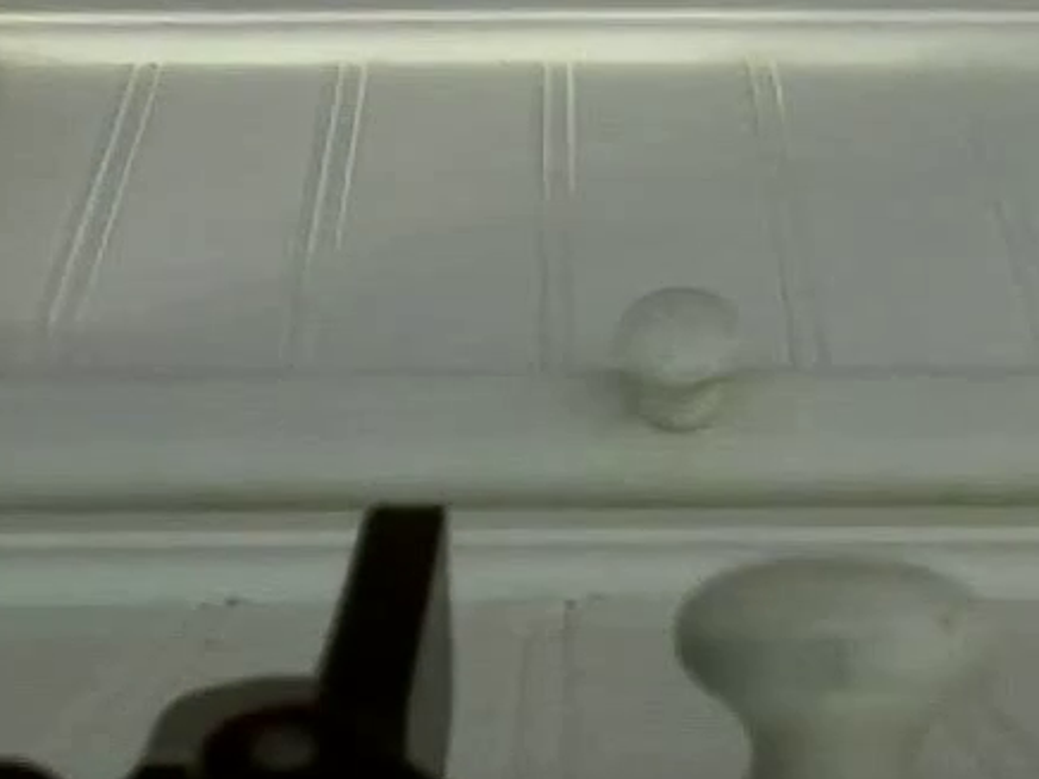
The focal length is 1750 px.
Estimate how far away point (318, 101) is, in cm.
47.9
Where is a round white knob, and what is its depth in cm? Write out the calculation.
Location: (675, 332)
Opposite edges: (679, 287), (679, 429)
Size in pixels = 429 − 287 = 142 px
Actual size ≈ 2.9 cm
Distance from the camera = focal length × actual size / size in pixels = 1750 × 2.9 / 142 = 35.7 cm
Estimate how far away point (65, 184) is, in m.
0.447
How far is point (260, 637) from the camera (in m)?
0.312
